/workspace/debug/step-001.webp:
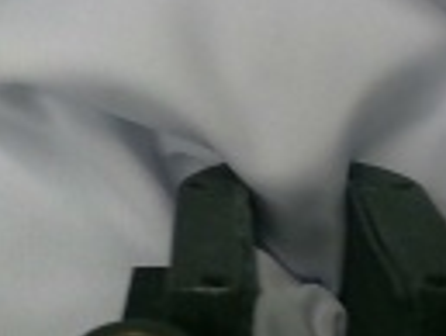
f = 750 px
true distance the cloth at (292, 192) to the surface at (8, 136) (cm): 5
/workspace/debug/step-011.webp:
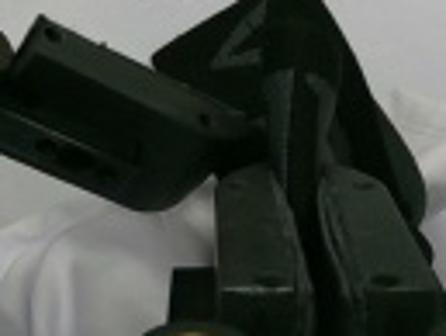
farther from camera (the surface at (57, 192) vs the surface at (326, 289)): surface at (57, 192)
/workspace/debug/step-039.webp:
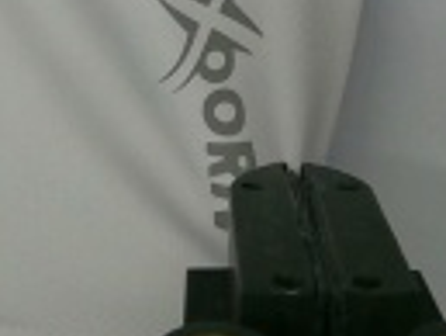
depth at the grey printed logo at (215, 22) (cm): 14
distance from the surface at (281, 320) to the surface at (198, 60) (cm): 8
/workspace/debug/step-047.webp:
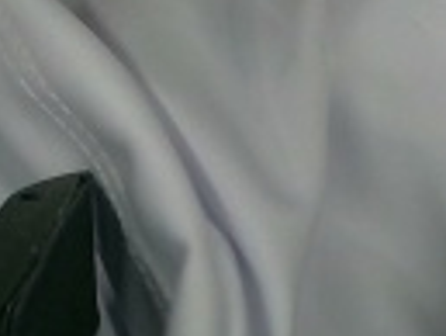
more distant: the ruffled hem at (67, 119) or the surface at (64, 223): ruffled hem at (67, 119)
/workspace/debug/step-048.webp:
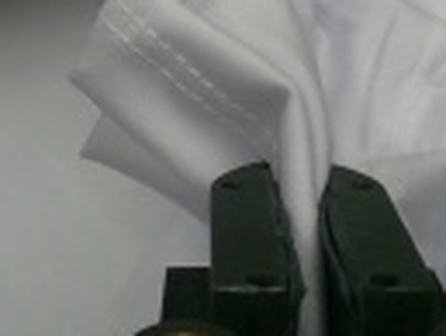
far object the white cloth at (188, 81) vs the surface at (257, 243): white cloth at (188, 81)
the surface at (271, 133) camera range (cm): 13
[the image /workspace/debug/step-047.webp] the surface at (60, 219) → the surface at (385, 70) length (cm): 7
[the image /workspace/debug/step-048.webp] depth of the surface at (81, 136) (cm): 22
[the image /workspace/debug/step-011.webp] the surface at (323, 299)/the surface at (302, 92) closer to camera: surface at (323, 299)
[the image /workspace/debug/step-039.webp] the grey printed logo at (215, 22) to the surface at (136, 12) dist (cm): 2
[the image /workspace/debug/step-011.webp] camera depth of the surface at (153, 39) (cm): 32
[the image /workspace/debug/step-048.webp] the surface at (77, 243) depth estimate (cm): 19
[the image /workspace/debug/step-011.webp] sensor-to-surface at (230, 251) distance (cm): 8
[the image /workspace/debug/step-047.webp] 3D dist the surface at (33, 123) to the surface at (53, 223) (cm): 3
